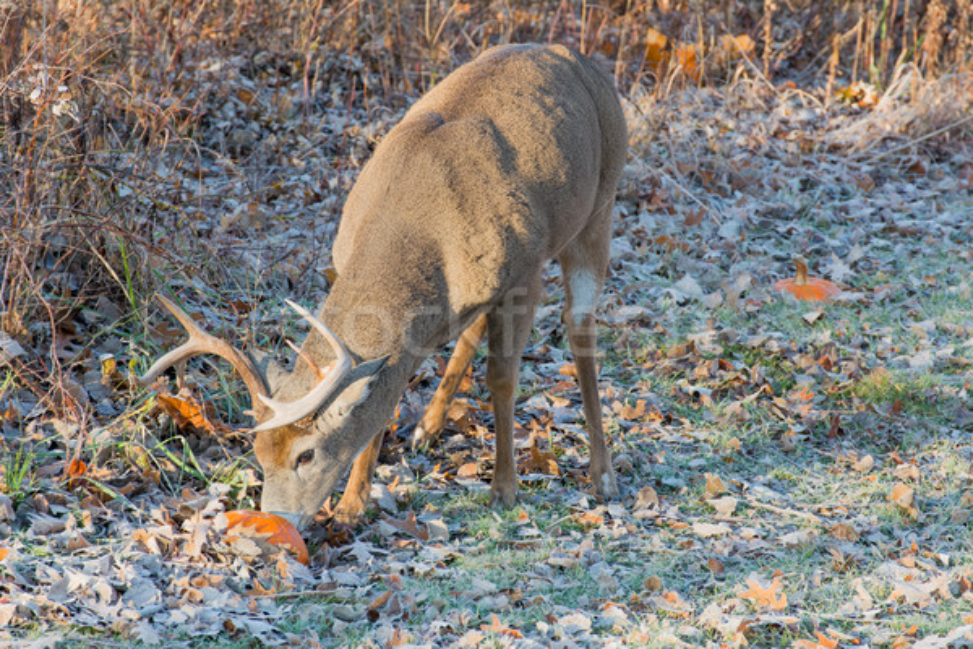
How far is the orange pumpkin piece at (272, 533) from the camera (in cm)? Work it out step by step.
Endpoints: (224, 513), (306, 546)
True size ≈ 36.2 cm
Size in pixels = √((306 - 224)² + (546 - 513)²) = 88 px
Focal length ≈ 2140 px
Depth = focal length · true size / size in pixels = 2140 · 36.2 / 88 = 880.3 cm
